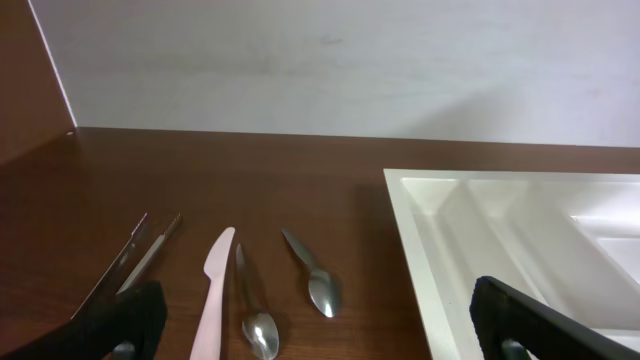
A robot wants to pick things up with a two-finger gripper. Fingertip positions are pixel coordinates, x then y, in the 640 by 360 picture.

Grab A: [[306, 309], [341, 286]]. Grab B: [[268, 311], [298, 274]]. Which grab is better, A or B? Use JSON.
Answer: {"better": "A", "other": "misses"}

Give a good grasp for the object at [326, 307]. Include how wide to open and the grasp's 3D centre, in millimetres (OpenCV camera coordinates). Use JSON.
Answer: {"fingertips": [[300, 307], [344, 285]], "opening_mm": 47, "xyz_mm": [2, 105, 295]}

